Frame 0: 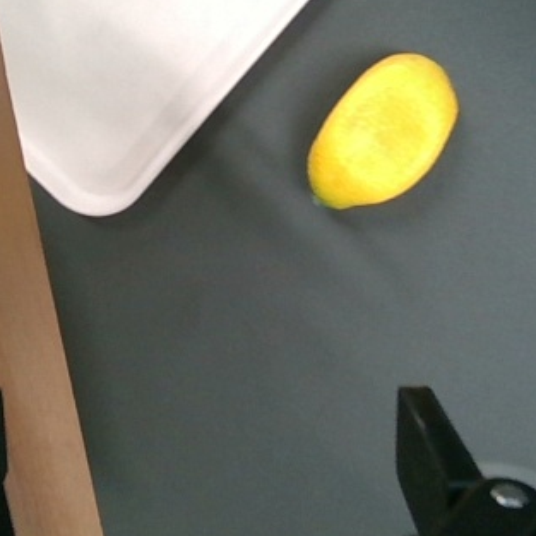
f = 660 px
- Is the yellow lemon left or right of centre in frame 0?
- right
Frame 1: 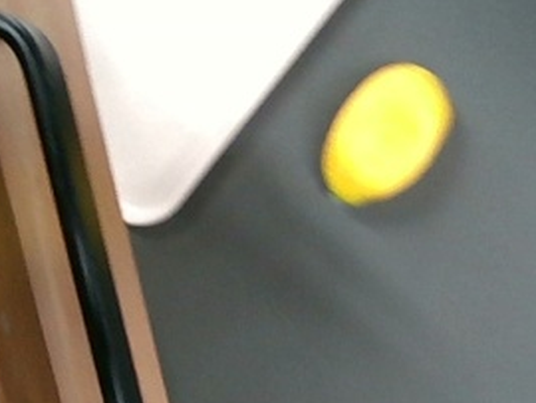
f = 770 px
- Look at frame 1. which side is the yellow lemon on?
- right
